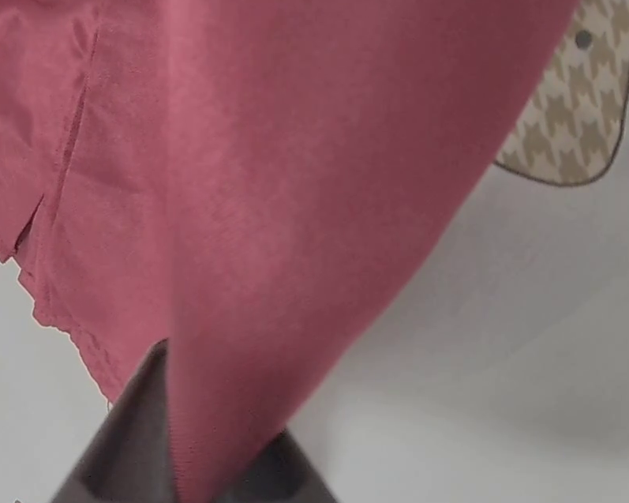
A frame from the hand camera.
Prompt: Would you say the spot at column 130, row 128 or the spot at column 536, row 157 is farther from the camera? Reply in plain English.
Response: Between the spot at column 130, row 128 and the spot at column 536, row 157, the more distant from the lens is the spot at column 130, row 128.

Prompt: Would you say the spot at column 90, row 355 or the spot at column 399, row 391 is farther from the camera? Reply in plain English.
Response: Between the spot at column 90, row 355 and the spot at column 399, row 391, the more distant from the lens is the spot at column 90, row 355.

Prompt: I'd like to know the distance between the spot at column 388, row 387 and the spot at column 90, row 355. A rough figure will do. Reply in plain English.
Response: The spot at column 90, row 355 lies at a distance from the spot at column 388, row 387 of about 89mm.

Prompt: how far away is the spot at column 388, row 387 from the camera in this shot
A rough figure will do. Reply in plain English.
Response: The range from the camera to the spot at column 388, row 387 is 95mm.

